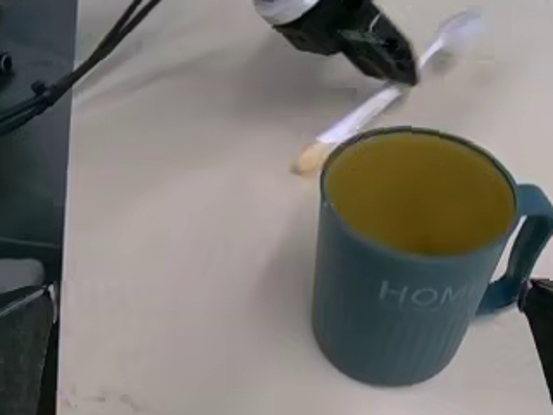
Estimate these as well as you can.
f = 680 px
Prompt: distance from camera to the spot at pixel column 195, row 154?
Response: The spot at pixel column 195, row 154 sits about 42.8 centimetres away.

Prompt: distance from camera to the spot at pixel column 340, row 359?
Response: The spot at pixel column 340, row 359 sits about 30.7 centimetres away.

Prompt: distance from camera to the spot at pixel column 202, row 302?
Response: The spot at pixel column 202, row 302 sits about 34.8 centimetres away.

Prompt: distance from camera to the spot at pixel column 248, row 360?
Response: The spot at pixel column 248, row 360 sits about 32.3 centimetres away.

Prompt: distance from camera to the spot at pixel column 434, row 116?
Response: The spot at pixel column 434, row 116 sits about 46.2 centimetres away.

